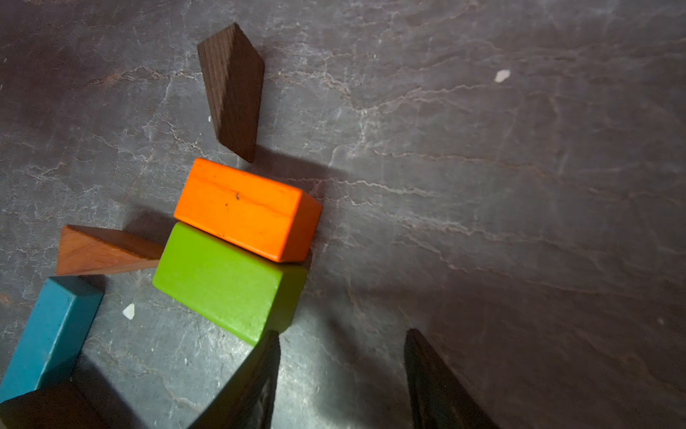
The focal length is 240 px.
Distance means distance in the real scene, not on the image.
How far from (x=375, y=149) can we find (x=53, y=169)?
0.817 feet

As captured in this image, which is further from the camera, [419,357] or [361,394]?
[361,394]

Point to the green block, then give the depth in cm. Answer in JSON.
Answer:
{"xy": [230, 281], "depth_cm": 10.1}

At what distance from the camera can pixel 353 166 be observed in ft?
0.42

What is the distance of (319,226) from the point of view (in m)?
0.13

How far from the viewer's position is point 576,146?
106mm

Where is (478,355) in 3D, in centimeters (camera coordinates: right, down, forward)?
(5.8, 5.7, 10.1)

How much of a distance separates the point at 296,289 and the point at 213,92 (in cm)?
10.1

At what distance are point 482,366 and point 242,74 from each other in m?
0.17

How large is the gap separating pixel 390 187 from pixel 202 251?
0.09 m

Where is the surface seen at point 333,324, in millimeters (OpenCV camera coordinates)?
(-3, 52, 116)

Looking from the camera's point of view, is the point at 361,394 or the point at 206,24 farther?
the point at 206,24

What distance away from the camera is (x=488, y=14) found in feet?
0.42

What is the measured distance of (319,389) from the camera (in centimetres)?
11.3

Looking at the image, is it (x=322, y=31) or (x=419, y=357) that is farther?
(x=322, y=31)

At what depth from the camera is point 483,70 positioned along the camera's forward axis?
12.2 centimetres

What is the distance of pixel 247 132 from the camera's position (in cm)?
13.7

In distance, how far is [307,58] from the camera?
14.9 cm
